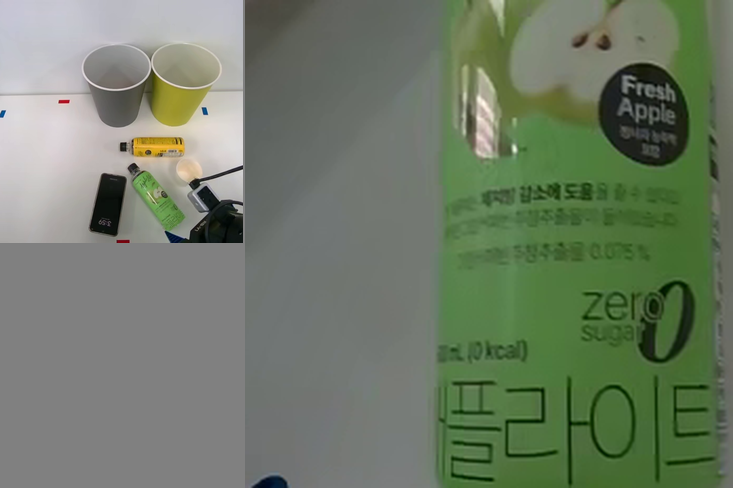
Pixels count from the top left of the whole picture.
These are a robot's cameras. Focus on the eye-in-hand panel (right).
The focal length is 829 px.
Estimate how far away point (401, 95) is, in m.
0.238
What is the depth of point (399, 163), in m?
0.234
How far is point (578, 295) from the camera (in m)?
0.157
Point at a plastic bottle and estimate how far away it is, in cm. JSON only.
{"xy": [580, 126], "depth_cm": 16.3}
